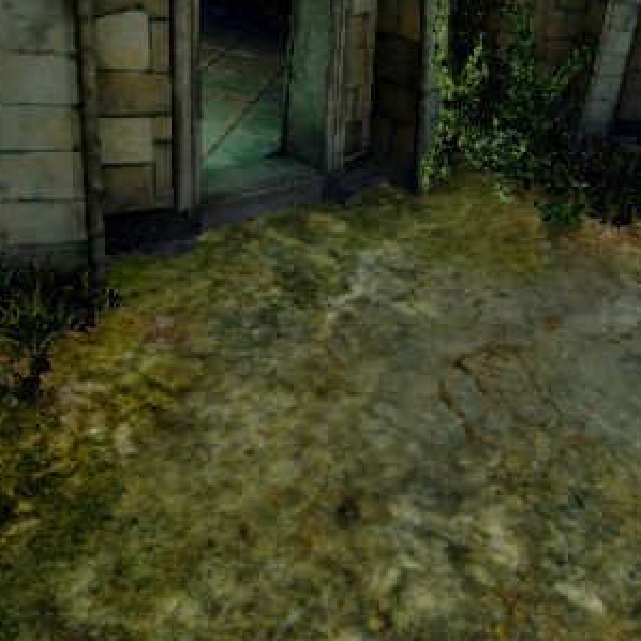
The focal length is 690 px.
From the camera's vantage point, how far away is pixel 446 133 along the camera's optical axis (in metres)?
8.33

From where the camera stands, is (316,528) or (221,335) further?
(221,335)

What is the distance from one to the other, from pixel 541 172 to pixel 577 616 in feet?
18.4

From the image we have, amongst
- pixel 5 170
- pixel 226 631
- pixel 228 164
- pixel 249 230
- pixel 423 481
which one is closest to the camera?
pixel 226 631

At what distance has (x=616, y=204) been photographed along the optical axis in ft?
27.5

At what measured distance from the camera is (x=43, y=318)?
584 centimetres

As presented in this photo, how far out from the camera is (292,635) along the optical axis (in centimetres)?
412

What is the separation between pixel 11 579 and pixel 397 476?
87.7 inches

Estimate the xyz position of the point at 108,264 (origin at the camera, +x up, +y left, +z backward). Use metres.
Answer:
(0.57, 1.87, -6.85)

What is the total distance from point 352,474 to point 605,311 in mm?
3334

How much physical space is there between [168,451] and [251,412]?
2.02ft

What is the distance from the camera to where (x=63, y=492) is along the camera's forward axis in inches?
189

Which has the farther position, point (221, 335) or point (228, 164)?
point (228, 164)

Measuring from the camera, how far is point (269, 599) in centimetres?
428

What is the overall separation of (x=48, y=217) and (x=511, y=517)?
4.30 meters

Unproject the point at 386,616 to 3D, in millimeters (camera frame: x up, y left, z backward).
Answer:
(-1620, -421, -4187)

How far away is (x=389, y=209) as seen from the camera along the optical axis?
27.1 feet

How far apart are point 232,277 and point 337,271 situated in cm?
102

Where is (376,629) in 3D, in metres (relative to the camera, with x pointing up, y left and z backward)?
(-1.66, -0.36, -4.13)

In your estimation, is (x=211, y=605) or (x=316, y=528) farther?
(x=316, y=528)

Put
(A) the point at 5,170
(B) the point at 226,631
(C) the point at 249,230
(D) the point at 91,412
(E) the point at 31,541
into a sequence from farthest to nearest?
(C) the point at 249,230
(A) the point at 5,170
(D) the point at 91,412
(E) the point at 31,541
(B) the point at 226,631

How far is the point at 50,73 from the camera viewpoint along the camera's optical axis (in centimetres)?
549

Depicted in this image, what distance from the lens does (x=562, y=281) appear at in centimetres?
706
